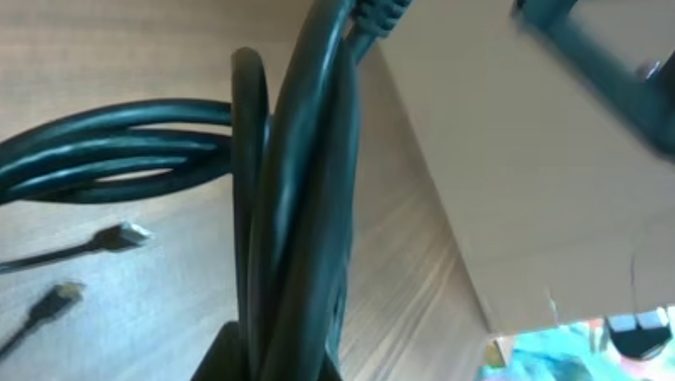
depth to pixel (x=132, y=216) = 374 mm.
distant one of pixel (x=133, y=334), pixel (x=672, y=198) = Pixel (x=672, y=198).
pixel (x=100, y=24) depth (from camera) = 397 mm.
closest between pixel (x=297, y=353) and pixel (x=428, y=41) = Pixel (x=297, y=353).
